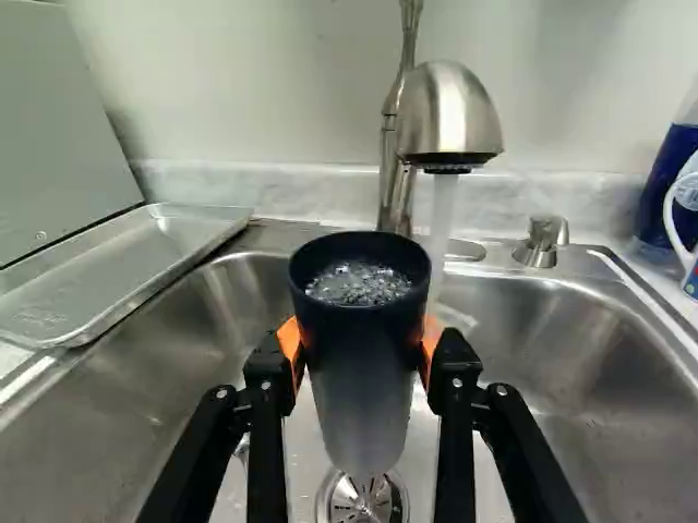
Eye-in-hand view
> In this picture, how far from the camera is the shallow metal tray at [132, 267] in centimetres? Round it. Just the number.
37
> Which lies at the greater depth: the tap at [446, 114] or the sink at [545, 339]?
sink
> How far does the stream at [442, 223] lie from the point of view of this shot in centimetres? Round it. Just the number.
15
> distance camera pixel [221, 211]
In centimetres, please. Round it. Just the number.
48
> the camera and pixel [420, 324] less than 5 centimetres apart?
No
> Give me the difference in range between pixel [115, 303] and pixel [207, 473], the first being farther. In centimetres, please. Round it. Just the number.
16
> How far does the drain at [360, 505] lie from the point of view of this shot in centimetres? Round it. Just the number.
31
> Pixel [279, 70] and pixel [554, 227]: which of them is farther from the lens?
pixel [279, 70]
